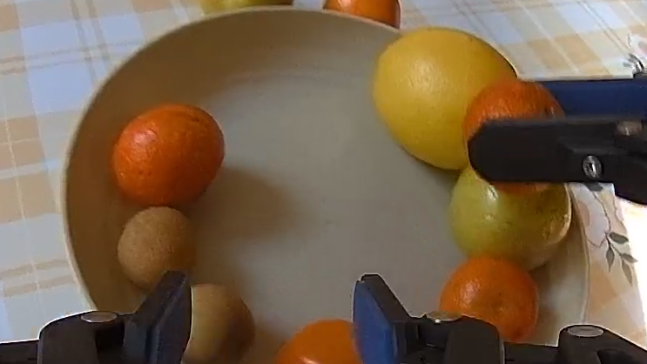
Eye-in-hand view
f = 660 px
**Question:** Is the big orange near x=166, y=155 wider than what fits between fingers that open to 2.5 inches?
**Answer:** No.

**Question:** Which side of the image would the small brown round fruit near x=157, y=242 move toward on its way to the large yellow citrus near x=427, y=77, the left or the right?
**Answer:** Right.

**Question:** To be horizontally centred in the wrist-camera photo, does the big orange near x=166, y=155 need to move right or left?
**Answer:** Right.

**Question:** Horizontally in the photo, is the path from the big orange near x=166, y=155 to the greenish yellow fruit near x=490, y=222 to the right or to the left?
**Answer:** Right.

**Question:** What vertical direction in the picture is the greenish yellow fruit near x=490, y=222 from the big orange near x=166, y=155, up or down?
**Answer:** Down.

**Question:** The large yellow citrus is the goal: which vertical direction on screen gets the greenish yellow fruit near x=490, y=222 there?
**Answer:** Up.

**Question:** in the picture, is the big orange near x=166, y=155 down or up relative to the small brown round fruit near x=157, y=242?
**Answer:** Up.

